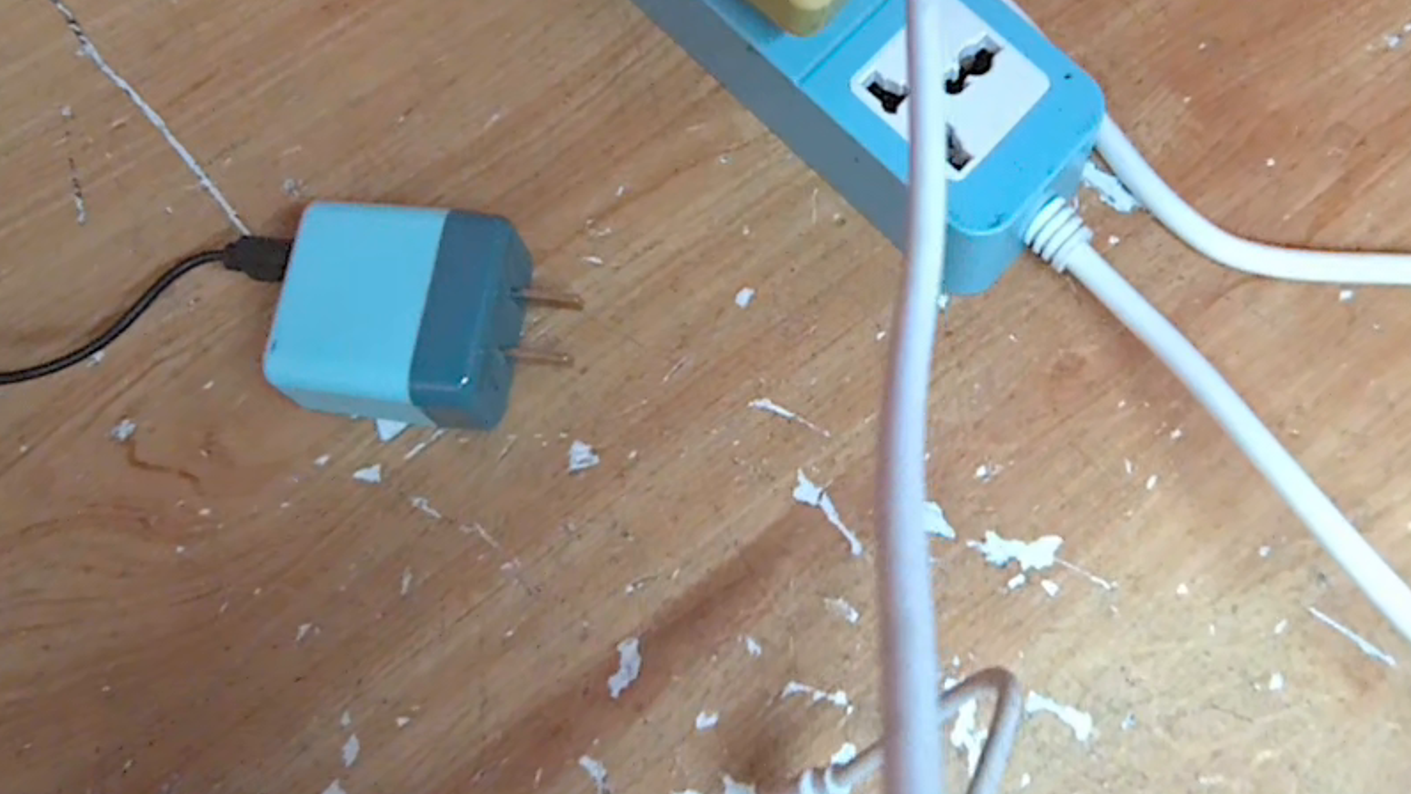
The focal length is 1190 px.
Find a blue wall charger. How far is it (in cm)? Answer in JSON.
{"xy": [390, 319], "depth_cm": 24.9}
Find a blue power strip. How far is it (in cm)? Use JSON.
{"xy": [975, 160], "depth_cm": 26.4}
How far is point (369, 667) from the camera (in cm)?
25.1
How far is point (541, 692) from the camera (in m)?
0.251
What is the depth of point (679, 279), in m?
0.283
